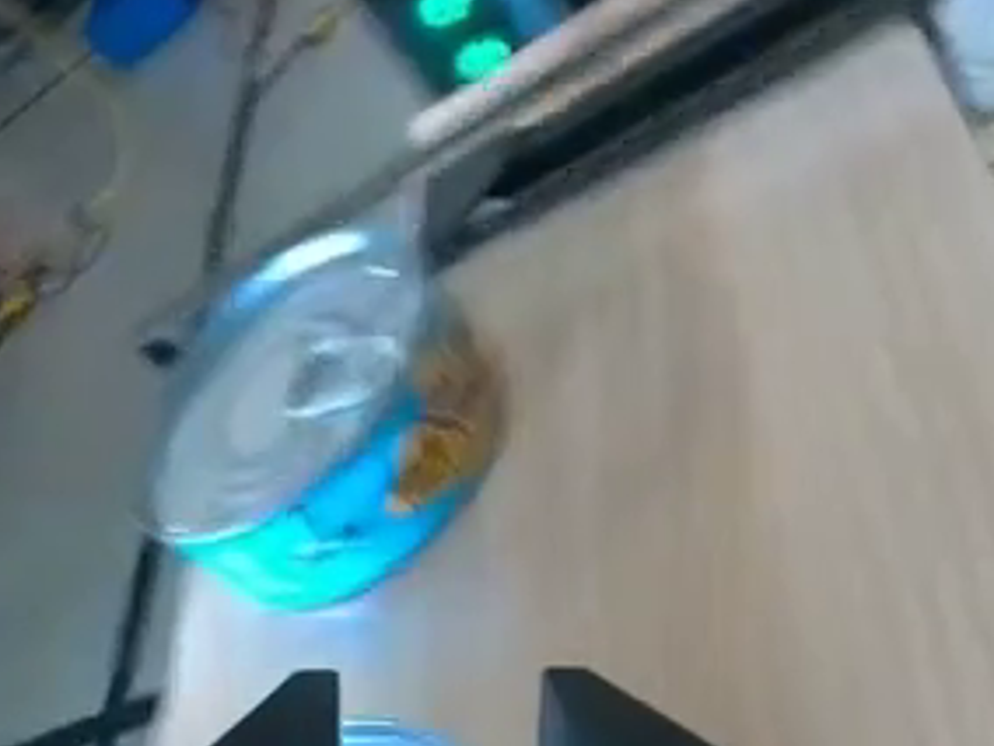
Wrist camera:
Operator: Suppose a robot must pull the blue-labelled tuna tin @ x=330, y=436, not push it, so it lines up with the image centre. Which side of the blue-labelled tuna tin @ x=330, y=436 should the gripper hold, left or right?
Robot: right
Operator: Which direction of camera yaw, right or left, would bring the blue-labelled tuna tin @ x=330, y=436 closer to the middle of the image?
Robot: left
